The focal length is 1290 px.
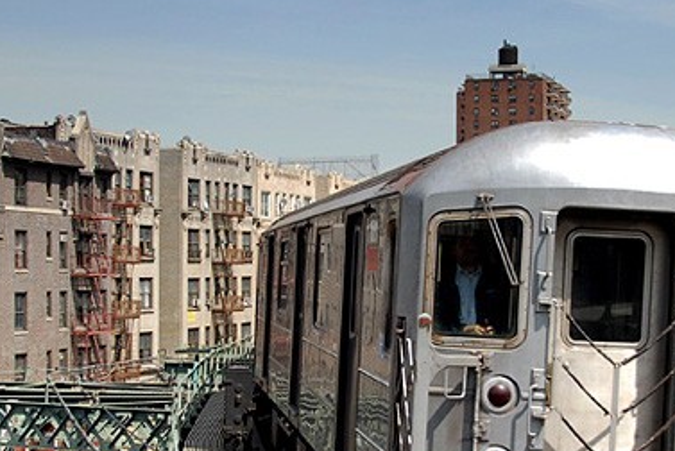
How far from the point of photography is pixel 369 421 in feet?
30.4

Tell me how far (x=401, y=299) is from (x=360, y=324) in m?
1.52

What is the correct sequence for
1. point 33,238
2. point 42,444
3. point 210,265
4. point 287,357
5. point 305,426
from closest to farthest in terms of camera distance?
point 305,426, point 287,357, point 42,444, point 33,238, point 210,265

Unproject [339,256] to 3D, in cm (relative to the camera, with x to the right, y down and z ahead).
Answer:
(2, 28, 1129)

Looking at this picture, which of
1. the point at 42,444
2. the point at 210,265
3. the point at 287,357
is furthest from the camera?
the point at 210,265

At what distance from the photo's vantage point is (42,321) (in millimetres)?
52462

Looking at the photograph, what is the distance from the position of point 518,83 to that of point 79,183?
21.4m

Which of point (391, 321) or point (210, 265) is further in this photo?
point (210, 265)

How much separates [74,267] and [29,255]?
377 cm

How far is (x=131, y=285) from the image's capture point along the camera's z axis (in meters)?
60.1

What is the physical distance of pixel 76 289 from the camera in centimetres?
5585

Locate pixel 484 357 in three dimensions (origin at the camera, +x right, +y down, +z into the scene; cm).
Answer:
(94, 84, 823)

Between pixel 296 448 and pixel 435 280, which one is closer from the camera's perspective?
pixel 435 280

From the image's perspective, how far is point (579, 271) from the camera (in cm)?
856

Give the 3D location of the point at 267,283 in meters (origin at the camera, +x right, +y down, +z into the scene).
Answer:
(-1.03, 0.87, 19.17)

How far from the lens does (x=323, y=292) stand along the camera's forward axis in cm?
1220

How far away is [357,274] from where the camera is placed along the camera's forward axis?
34.3 feet

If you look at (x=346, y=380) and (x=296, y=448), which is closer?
(x=346, y=380)

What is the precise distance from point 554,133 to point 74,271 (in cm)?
4834

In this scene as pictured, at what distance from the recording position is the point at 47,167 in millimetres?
53033

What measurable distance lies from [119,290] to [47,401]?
3180cm

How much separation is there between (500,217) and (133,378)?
2000 inches

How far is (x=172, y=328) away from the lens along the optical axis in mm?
63471
